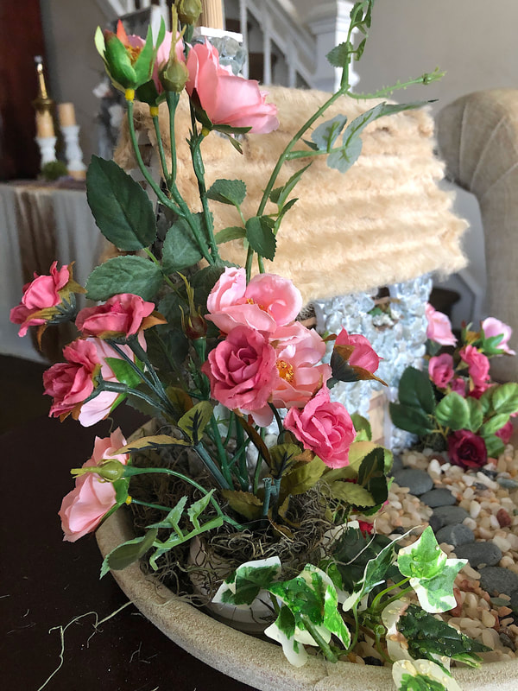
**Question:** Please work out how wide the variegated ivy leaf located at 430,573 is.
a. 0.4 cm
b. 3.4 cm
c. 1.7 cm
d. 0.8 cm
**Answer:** b

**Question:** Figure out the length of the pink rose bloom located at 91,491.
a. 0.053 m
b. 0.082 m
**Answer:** a

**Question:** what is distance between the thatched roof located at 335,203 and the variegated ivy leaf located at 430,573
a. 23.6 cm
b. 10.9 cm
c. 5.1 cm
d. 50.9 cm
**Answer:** a

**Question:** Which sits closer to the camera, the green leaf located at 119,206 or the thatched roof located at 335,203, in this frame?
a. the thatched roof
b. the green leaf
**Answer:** b

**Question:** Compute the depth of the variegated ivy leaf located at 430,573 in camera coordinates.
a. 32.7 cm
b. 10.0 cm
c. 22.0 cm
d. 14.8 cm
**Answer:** a

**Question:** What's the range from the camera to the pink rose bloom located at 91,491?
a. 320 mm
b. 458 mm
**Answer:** a

